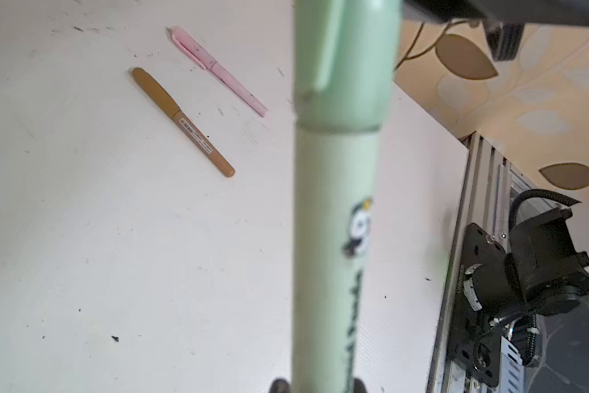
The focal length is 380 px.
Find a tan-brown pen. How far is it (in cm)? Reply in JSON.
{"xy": [146, 82], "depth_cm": 38.1}
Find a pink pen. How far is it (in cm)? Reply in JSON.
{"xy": [180, 37], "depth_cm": 43.3}
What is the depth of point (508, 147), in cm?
69.7
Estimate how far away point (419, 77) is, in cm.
68.5
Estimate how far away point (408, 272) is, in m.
0.45
